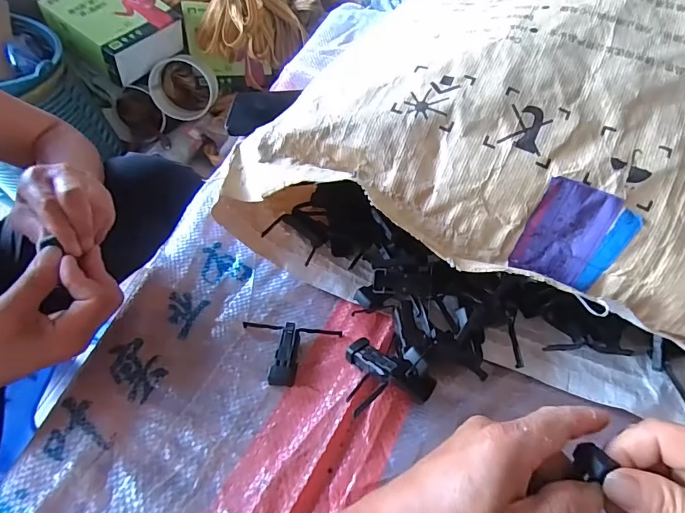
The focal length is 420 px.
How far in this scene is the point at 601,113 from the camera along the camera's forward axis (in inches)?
11.27

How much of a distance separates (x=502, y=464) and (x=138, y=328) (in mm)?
309

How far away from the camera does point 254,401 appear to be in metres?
0.336

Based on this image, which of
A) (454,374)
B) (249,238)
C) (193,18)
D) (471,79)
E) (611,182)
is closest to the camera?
(611,182)

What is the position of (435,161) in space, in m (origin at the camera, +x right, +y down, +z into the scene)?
(0.070, -0.071, 0.303)

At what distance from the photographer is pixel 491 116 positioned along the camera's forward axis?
0.964 feet

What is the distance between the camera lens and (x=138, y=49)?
115.5 centimetres

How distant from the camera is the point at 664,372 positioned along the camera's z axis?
1.049 feet

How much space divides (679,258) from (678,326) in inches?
1.93

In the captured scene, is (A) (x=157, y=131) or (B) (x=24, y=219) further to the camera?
(A) (x=157, y=131)

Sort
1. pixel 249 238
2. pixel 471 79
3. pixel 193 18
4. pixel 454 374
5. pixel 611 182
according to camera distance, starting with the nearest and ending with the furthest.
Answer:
pixel 611 182 < pixel 471 79 < pixel 454 374 < pixel 249 238 < pixel 193 18

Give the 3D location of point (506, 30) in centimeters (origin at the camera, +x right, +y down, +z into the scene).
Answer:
(13.5, -18.6, 32.3)

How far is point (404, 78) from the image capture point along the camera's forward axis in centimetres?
32.0

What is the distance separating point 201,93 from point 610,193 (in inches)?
51.67

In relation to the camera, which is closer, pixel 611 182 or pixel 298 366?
pixel 611 182

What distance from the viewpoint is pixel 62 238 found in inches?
13.11

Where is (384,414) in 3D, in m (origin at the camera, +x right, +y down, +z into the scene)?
(0.033, 0.120, 0.323)

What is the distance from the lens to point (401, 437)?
316mm

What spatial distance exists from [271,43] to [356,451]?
125.1 centimetres

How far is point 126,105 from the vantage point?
4.581 ft

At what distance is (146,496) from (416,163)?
0.297 meters

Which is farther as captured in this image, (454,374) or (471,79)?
(454,374)

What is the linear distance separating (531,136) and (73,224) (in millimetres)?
353
